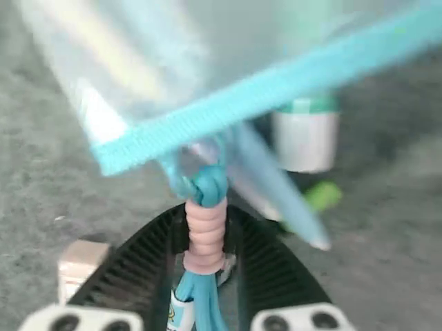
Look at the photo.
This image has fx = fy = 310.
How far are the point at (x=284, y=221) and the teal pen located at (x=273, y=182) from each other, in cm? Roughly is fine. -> 2 centimeters
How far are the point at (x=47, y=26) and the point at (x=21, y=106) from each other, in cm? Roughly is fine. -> 3 centimeters
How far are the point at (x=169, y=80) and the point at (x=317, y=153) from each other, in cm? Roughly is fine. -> 6 centimeters
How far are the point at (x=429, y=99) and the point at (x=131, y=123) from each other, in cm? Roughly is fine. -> 12 centimeters
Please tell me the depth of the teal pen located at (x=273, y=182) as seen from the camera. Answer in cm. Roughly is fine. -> 12 centimeters
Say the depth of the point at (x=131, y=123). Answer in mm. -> 124 millimeters
